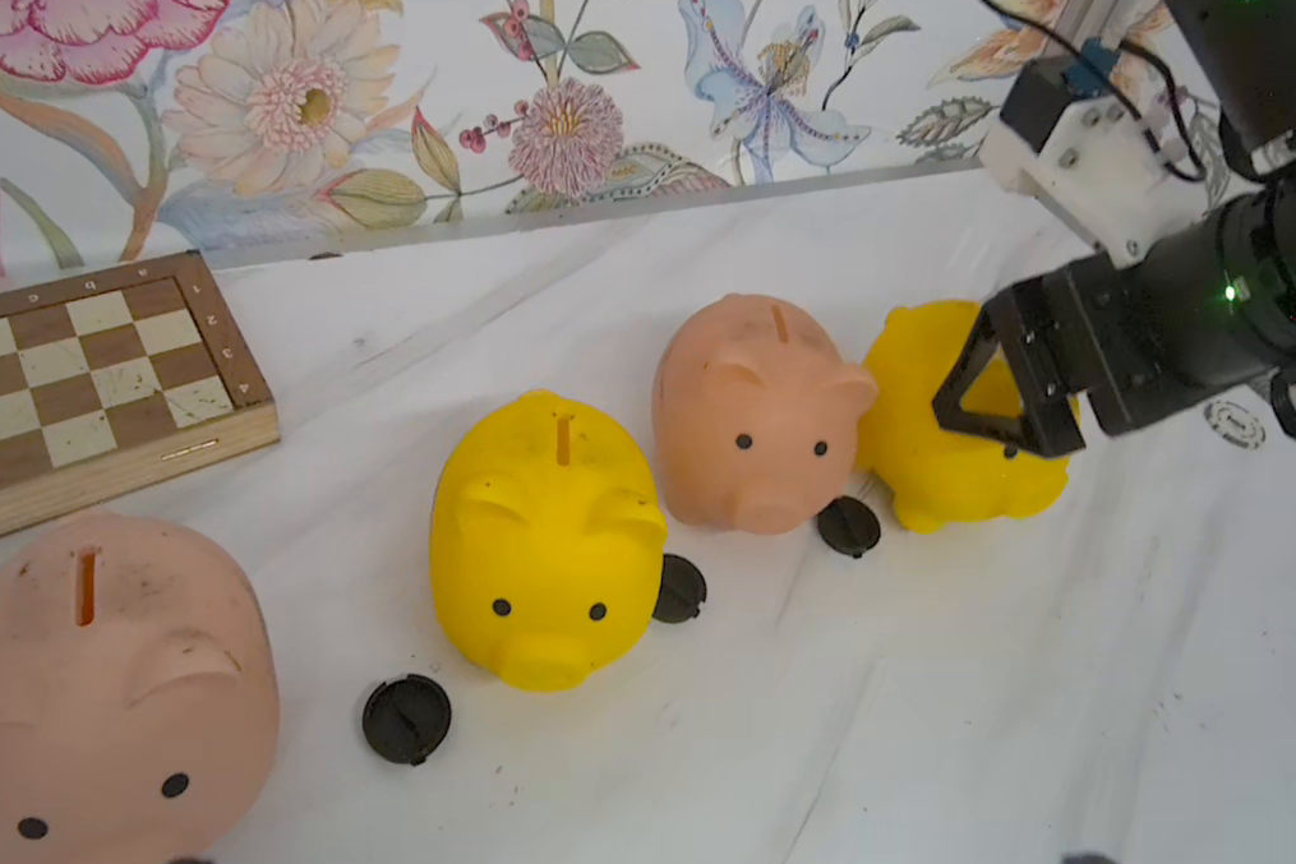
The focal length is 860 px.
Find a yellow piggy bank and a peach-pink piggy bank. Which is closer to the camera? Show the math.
Yellow piggy bank: pixel (545, 514), depth ≈ 32.0 cm
Peach-pink piggy bank: pixel (95, 726), depth ≈ 24.7 cm
Depths: 24.7 < 32.0
Closer: peach-pink piggy bank
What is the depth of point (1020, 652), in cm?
44.2
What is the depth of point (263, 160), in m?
0.54
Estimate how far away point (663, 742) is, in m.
0.38
